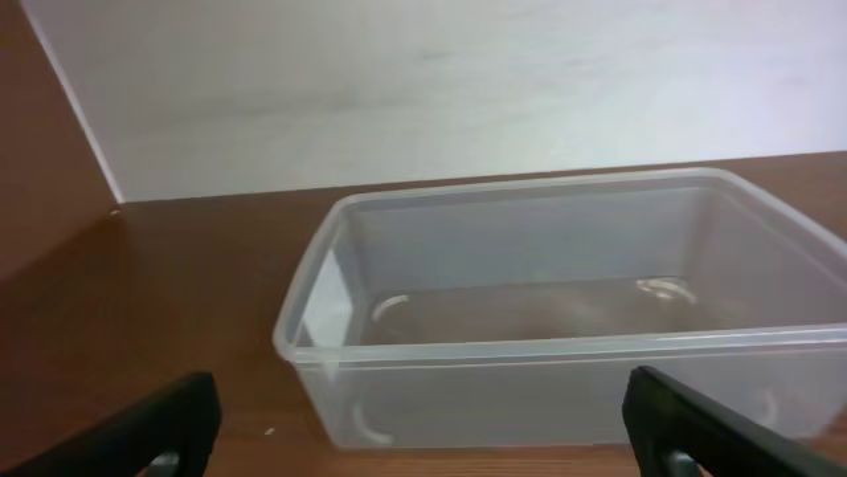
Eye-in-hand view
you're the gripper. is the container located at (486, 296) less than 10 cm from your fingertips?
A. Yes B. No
B
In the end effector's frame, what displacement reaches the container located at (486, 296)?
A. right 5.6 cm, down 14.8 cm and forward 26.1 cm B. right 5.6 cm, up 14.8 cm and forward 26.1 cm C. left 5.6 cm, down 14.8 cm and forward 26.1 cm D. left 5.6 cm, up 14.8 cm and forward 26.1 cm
A
